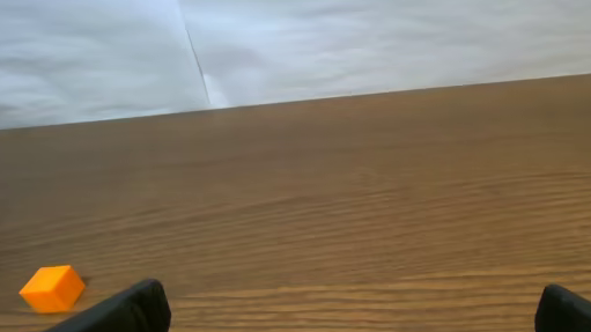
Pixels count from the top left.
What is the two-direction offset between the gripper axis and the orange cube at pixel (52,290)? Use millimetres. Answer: The gripper should go 238 millimetres to the left and 140 millimetres down.
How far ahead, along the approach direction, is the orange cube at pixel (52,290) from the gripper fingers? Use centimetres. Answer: I'd say 14.5 centimetres.
